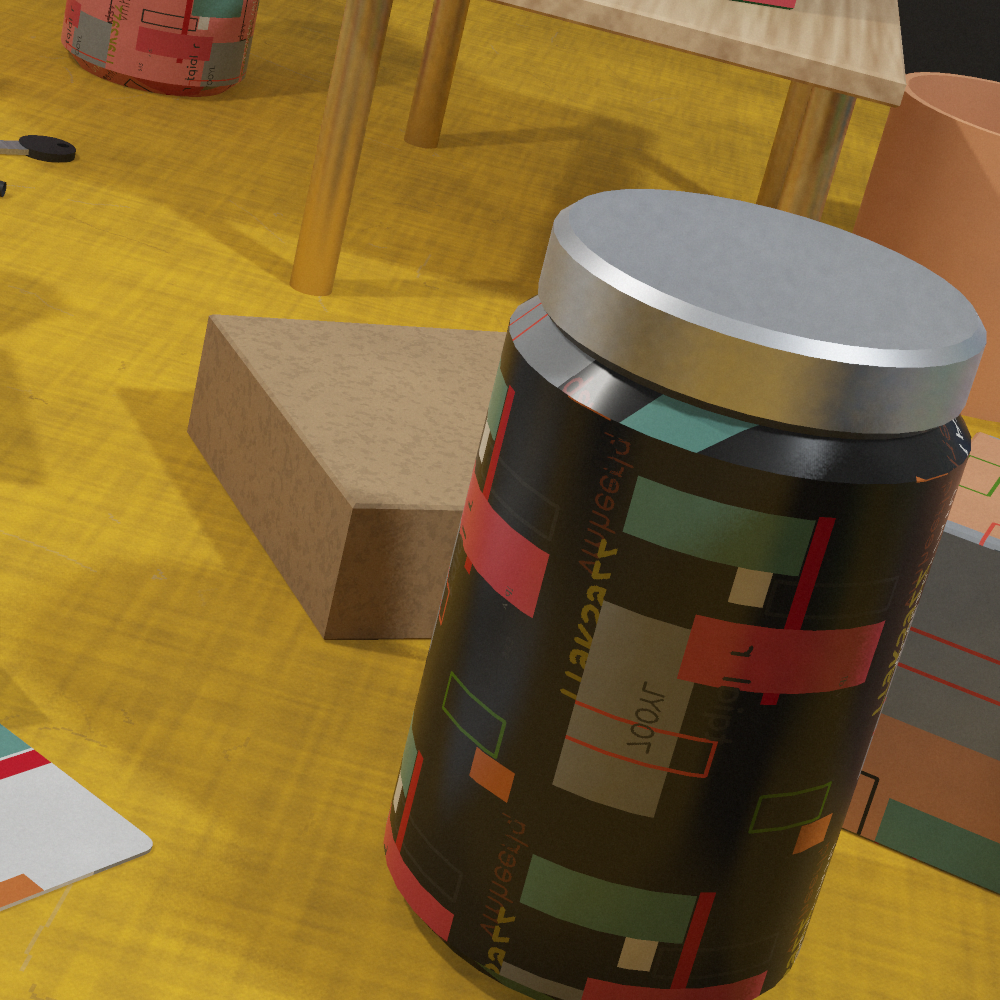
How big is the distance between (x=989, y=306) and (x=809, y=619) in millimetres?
373

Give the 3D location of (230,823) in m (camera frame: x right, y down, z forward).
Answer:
(-0.049, 0.059, 0.414)

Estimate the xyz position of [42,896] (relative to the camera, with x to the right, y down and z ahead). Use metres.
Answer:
(-0.077, 0.067, 0.381)

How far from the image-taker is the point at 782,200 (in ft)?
2.133

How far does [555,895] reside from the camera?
0.372 m

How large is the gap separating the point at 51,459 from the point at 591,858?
21.8 cm

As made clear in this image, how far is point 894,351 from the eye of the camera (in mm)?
340

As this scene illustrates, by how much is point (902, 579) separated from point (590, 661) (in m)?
0.052

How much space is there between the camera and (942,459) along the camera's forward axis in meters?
0.356

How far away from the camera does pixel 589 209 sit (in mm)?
370

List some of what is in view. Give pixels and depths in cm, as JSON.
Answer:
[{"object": "key", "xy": [40, 148], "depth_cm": 73.7}]

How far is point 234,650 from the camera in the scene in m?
0.472

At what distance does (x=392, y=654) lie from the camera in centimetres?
48.6

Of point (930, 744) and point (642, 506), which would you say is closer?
point (642, 506)

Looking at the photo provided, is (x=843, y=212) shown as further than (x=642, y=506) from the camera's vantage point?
Yes

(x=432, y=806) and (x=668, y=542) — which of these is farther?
(x=432, y=806)

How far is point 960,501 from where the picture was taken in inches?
17.66

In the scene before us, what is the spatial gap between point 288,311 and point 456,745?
304 millimetres
